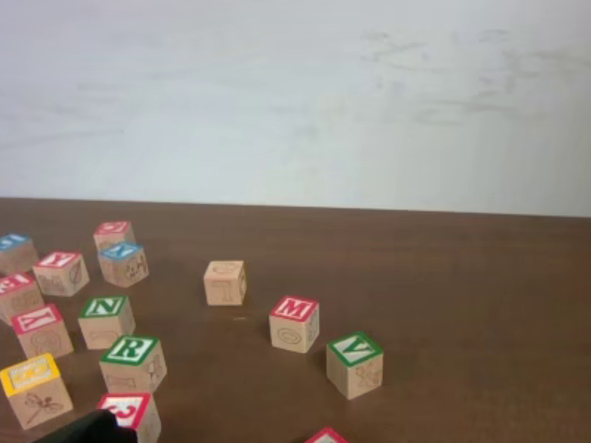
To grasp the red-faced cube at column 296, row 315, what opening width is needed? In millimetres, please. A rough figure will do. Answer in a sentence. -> The physical width of the red-faced cube at column 296, row 315 comes out to 39 mm.
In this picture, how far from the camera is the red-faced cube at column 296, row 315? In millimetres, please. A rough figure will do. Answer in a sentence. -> The red-faced cube at column 296, row 315 lies at roughly 370 mm from the camera.
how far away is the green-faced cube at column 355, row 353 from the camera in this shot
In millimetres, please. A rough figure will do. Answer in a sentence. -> In this image, the depth of the green-faced cube at column 355, row 353 is roughly 333 mm.
